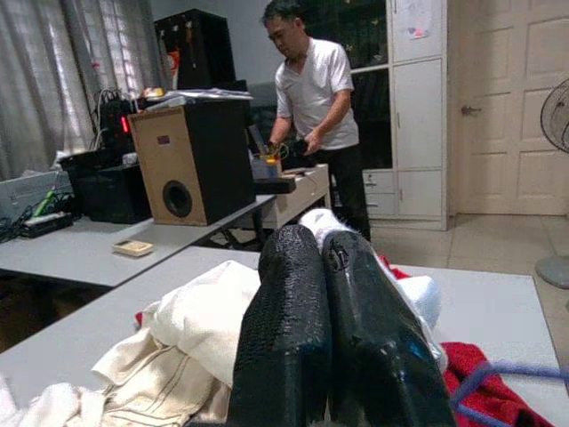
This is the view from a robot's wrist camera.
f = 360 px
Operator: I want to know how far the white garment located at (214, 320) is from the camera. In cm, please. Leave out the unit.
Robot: 24.7
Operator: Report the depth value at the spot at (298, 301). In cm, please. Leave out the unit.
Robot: 6.4
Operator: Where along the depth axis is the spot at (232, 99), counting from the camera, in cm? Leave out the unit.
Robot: 106.8
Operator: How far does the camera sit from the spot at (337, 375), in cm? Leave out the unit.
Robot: 6.2
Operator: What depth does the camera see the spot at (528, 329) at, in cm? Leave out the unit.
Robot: 45.3
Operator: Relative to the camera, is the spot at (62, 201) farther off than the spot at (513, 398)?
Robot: yes
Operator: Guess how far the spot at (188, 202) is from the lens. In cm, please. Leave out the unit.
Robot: 102.0
